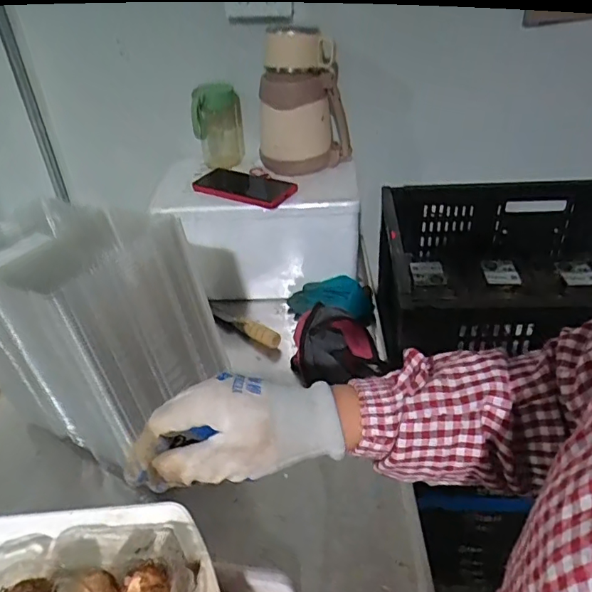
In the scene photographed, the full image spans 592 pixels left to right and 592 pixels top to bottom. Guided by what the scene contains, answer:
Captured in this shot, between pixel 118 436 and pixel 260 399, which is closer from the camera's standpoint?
pixel 260 399

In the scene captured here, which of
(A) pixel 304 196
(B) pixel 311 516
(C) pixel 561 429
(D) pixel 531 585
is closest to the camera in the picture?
(D) pixel 531 585

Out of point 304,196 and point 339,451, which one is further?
point 304,196

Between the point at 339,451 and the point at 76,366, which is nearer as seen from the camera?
the point at 339,451

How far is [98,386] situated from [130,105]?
655mm

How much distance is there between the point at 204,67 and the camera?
86.4 centimetres

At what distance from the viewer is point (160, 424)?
0.339 metres

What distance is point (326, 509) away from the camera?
1.820 feet

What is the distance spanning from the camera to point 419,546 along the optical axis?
525mm

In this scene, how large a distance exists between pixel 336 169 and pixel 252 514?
559mm

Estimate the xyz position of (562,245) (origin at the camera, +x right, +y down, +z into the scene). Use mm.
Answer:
(564, -106, 1081)

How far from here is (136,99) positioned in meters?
0.956

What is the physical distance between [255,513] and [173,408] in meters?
0.264

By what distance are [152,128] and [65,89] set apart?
16.6cm

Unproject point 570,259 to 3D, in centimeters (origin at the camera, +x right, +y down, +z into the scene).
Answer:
(58.5, -7.8, 108.9)

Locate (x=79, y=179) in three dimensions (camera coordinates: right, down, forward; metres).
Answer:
(-0.449, -0.241, 1.059)

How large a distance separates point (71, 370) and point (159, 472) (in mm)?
206

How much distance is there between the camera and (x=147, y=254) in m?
0.544

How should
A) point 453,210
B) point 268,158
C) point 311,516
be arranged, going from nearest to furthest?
point 311,516 → point 268,158 → point 453,210

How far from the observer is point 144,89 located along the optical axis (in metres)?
0.938

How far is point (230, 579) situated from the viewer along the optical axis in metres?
0.437

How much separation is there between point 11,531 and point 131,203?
794 millimetres

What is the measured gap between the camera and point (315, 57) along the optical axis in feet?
2.644
